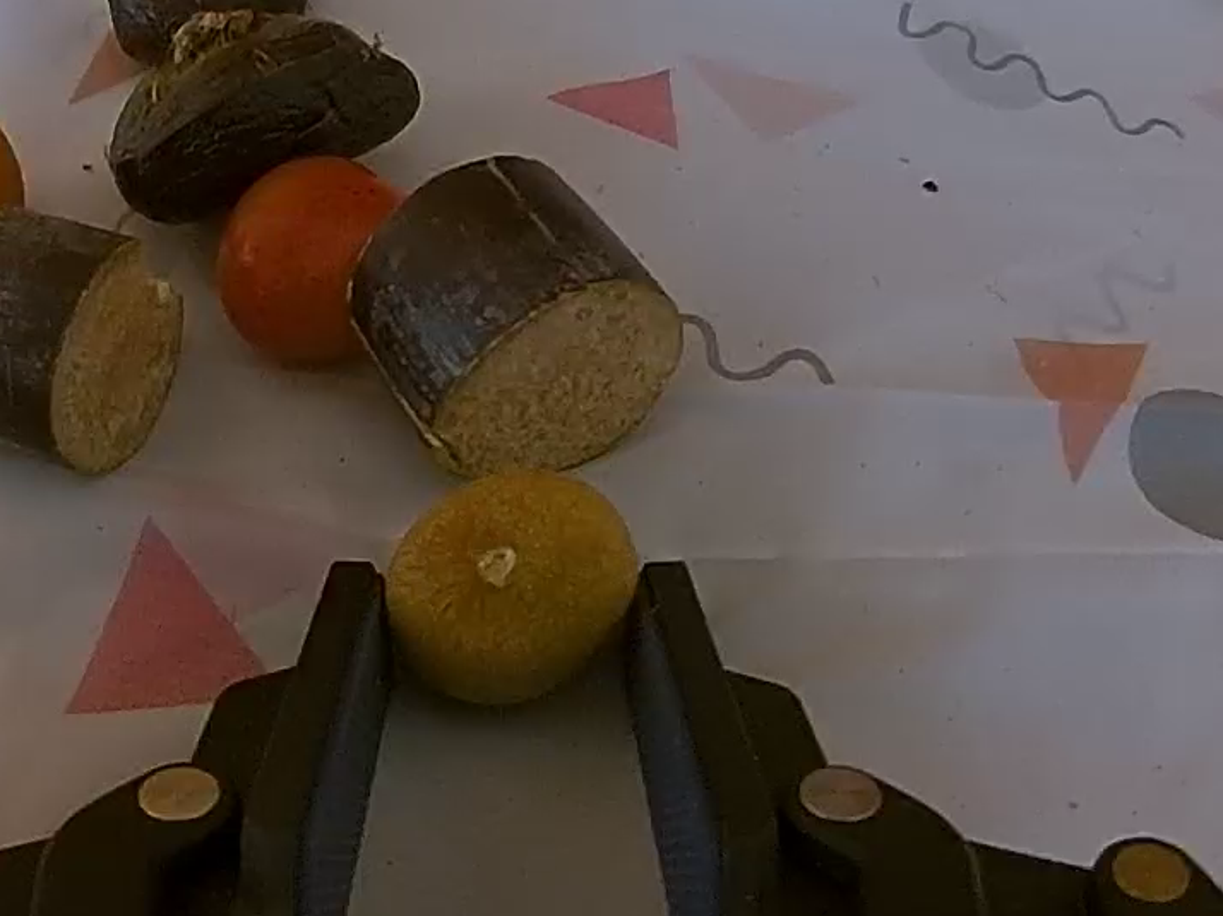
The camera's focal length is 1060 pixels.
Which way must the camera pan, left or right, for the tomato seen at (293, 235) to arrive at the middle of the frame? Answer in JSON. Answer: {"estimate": "left"}
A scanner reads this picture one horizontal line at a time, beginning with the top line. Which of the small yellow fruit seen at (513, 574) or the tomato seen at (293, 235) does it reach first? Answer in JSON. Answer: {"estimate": "the tomato"}
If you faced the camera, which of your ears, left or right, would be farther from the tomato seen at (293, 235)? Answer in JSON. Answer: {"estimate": "left"}
